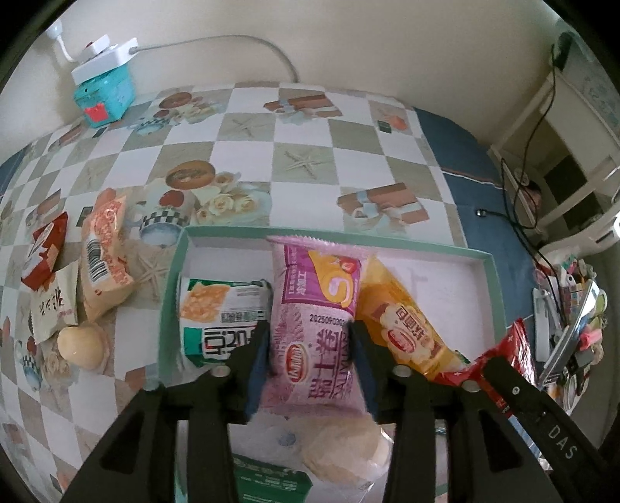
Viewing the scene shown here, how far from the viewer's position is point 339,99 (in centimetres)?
27.9

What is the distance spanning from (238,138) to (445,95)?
37.9 centimetres

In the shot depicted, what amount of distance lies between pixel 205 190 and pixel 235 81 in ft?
0.73

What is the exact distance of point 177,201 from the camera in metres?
0.19

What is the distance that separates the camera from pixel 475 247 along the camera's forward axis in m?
0.23

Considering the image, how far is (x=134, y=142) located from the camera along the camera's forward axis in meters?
0.21

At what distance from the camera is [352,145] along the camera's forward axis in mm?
251

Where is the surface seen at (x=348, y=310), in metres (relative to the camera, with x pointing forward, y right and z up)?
(0.115, 0.020, -0.022)

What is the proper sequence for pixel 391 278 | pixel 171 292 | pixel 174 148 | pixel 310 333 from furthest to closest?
pixel 174 148
pixel 391 278
pixel 171 292
pixel 310 333

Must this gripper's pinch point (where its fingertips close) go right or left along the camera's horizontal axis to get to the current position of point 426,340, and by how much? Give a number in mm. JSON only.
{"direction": "right", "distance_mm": 74}

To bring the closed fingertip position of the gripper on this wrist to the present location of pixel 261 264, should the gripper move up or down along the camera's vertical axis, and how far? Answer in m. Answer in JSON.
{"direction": "up", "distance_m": 0.036}

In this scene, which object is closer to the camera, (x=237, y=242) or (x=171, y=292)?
(x=171, y=292)

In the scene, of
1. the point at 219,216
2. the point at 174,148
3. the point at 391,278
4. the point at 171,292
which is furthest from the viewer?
the point at 174,148

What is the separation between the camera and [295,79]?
0.29 meters

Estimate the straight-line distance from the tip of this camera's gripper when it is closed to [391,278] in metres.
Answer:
0.07

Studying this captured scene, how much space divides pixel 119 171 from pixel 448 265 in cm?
37.3

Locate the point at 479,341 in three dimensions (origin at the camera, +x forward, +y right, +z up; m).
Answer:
(0.190, 0.176, -0.078)

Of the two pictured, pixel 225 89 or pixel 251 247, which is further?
pixel 225 89

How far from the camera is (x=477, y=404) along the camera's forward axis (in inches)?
2.04

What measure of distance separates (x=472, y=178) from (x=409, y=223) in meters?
0.18

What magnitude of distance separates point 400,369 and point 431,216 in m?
0.21

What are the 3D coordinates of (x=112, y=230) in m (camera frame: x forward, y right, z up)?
(0.143, -0.160, 0.029)

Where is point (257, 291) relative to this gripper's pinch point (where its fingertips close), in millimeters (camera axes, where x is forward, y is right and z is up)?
(18, -32, 19)

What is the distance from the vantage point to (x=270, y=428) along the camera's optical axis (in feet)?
0.46

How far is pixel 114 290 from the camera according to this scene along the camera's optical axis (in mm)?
127

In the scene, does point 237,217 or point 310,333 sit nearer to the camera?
point 310,333

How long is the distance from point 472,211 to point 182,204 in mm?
338
